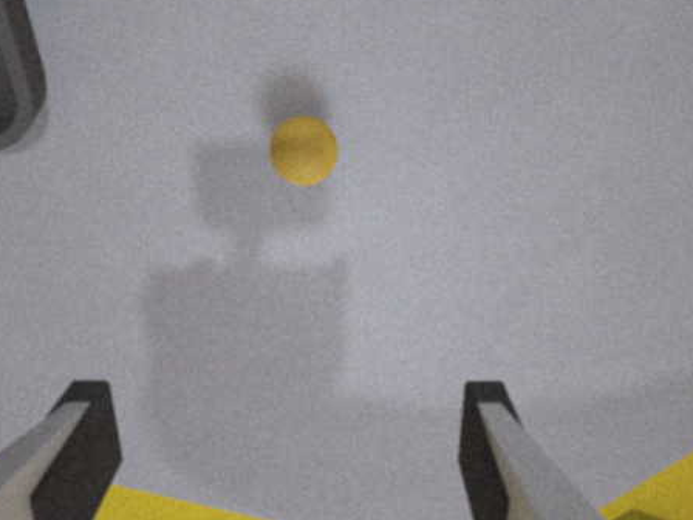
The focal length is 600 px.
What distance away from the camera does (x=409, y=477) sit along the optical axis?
59.4cm

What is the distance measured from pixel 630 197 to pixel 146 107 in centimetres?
31.2

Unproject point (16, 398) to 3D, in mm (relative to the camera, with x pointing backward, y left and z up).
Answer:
(-449, 250, -105)

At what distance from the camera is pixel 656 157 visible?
0.39 meters

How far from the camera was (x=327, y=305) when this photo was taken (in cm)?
43.0

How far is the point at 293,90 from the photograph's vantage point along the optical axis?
324mm

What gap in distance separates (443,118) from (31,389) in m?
0.36

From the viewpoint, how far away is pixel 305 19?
0.986 ft

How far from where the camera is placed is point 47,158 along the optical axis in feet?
1.08

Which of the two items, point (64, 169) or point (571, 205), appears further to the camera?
point (571, 205)

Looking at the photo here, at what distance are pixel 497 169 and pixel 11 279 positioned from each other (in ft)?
1.04

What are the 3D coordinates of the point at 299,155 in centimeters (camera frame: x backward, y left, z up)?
(-30.8, 2.4, 5.4)

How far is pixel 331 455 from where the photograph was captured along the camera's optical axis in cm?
55.2

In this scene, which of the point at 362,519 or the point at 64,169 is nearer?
the point at 64,169

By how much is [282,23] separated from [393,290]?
0.20 metres

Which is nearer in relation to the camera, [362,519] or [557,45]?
[557,45]

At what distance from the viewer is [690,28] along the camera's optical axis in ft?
1.09
